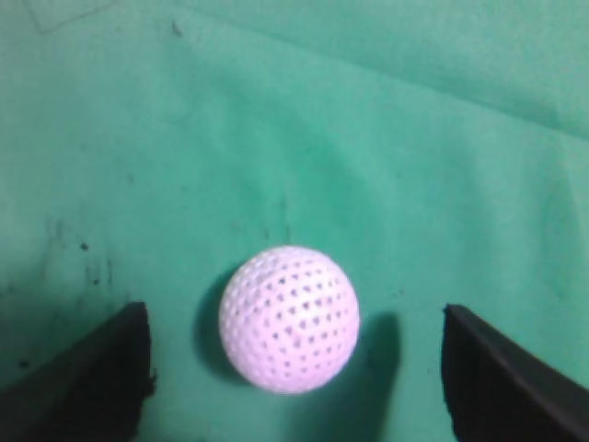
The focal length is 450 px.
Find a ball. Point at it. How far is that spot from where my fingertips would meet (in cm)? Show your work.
Where the fingertips would meet: pixel (292, 299), depth ≈ 12.1 cm
Ball: pixel (289, 315), depth ≈ 12.1 cm
Ahead = object depth - fingertip depth = 12.1 - 12.1 = 0.0 cm
Right of the fingertips ≈ -0.1 cm
Down from the fingertips ≈ 0.4 cm
Distance = √(ahead² + right² + down²) = √(0.0² + (-0.1)² + 0.4²) = 0.4 cm
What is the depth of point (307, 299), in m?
0.122
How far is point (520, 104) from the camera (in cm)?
14.8
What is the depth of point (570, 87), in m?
0.147
